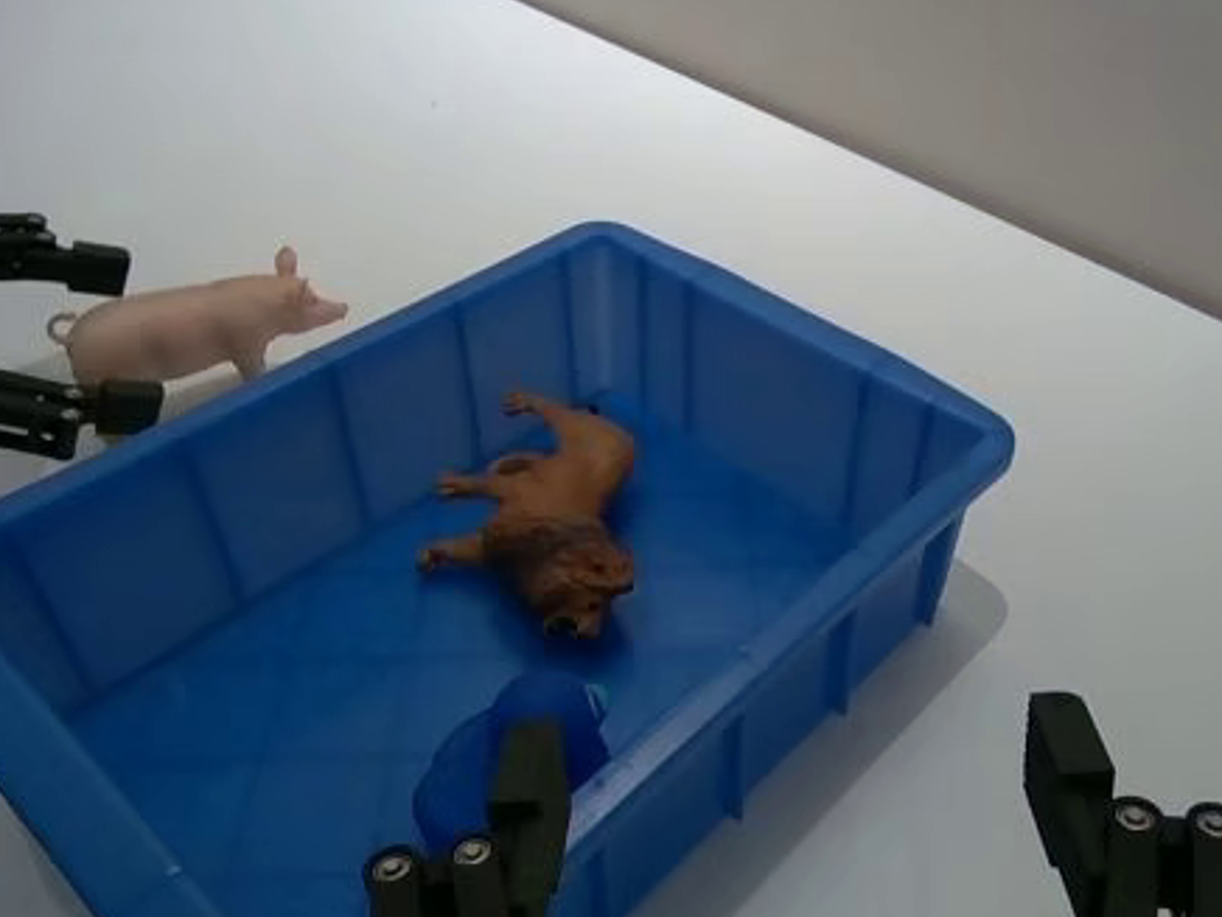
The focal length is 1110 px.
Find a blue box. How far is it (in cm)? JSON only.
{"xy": [951, 464], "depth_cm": 33.9}
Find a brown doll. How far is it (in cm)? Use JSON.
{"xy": [550, 528], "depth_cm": 33.2}
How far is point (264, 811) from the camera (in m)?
0.288
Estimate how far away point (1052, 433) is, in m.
0.439
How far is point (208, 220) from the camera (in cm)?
51.3
